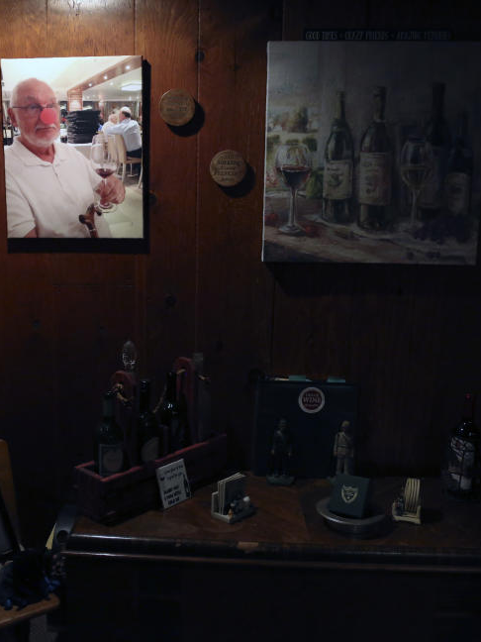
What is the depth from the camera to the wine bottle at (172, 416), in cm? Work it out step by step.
Opposite edges: (169, 372), (174, 451)
Real size parallel to the image plane ~ 25.4 cm
Apparent size = sqrt((174 - 169)**2 + (451 - 372)**2) = 79 px
Focal length ~ 700 px
Distance = focal length * real size / apparent size = 700 * 25.4 / 79 = 225.1 cm
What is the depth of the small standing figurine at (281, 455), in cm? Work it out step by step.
Opposite edges: (280, 418), (280, 484)
Real size parallel to the image plane ~ 21.5 cm
Apparent size = 484 - 418 = 66 px
Distance = focal length * real size / apparent size = 700 * 21.5 / 66 = 228.0 cm
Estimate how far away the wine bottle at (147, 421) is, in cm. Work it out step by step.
Opposite edges: (148, 379), (147, 463)
Real size parallel to the image plane ~ 25.7 cm
Apparent size = sqrt((148 - 147)**2 + (463 - 379)**2) = 84 px
Distance = focal length * real size / apparent size = 700 * 25.7 / 84 = 214.2 cm
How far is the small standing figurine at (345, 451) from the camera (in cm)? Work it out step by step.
Opposite edges: (344, 420), (344, 475)
Real size parallel to the image plane ~ 17.9 cm
Apparent size = 475 - 420 = 55 px
Distance = focal length * real size / apparent size = 700 * 17.9 / 55 = 227.8 cm
